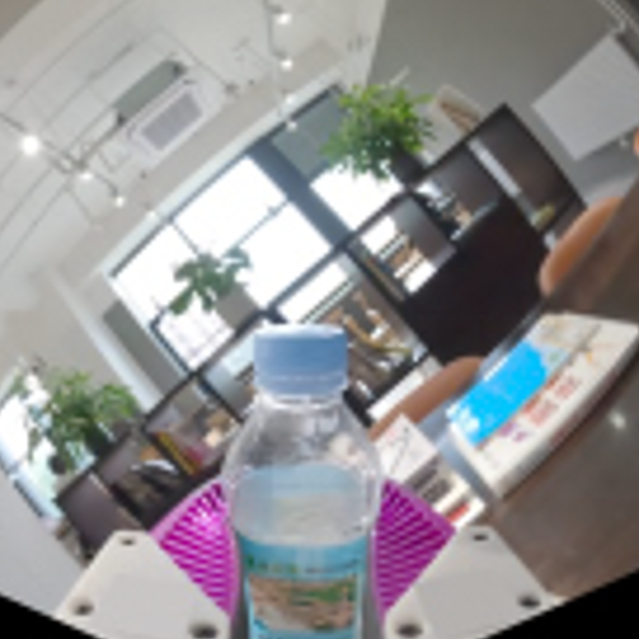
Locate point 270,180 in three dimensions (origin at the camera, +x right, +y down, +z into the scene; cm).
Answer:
(-74.8, -215.3, 611.2)

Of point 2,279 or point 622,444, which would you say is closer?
point 622,444

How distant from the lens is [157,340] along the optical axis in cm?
603.7

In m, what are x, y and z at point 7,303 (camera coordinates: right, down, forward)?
(-4.608, -0.215, 4.790)

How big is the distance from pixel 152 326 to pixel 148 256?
1137 mm

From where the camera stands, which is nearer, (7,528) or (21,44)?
(21,44)

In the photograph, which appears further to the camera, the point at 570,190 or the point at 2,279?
the point at 2,279

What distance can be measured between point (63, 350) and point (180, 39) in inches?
181.09

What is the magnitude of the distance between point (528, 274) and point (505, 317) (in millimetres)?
231

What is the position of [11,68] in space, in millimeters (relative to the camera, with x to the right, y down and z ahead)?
(-2185, -1814, 1864)

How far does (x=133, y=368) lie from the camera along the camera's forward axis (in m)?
5.82

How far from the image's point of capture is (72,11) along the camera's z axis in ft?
6.09

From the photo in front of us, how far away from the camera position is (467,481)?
51.3 cm

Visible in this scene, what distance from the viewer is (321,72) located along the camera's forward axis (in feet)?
18.09

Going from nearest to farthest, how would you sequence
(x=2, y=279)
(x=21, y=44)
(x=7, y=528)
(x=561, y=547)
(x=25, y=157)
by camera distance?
(x=561, y=547)
(x=21, y=44)
(x=7, y=528)
(x=25, y=157)
(x=2, y=279)

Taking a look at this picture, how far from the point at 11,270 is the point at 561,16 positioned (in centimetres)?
706.5

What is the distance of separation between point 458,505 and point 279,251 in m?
5.86

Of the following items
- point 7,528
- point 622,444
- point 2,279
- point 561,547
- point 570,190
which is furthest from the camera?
point 2,279

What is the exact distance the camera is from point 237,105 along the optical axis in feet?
18.40

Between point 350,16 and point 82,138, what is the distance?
387.9 cm

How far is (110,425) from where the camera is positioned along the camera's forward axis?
70.56 inches

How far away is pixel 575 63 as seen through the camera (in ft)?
7.91

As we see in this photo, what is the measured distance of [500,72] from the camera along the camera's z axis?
333.1cm
